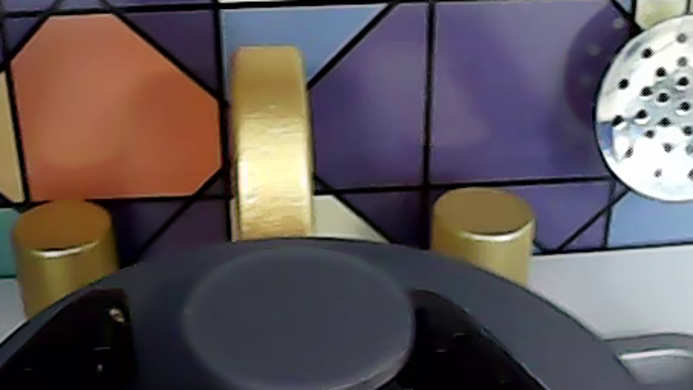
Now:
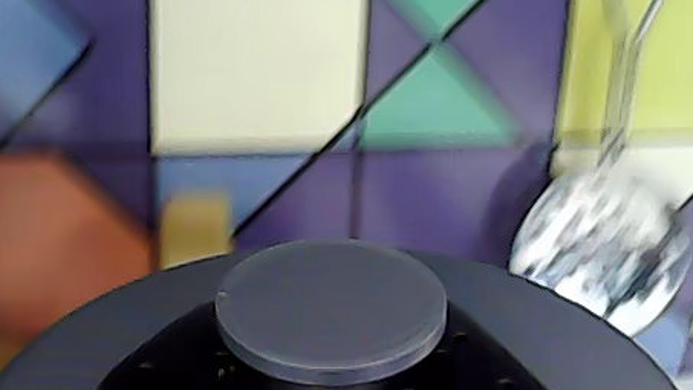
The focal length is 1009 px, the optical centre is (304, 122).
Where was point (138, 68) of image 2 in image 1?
out of view
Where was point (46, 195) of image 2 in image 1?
[105, 58]
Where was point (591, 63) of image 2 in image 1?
out of view
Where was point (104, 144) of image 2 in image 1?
[164, 3]
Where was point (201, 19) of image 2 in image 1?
out of view
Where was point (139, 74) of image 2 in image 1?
out of view
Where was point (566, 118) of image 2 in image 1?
out of view
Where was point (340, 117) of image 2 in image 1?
out of view
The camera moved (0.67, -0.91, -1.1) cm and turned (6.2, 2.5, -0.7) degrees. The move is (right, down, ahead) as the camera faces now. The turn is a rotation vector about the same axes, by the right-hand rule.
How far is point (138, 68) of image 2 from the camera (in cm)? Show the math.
Match in image 1: out of view, so can't triangulate
Depth ≈ 26.7 cm
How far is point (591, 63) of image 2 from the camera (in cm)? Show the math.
Match in image 1: out of view, so can't triangulate
Depth ≈ 28.9 cm
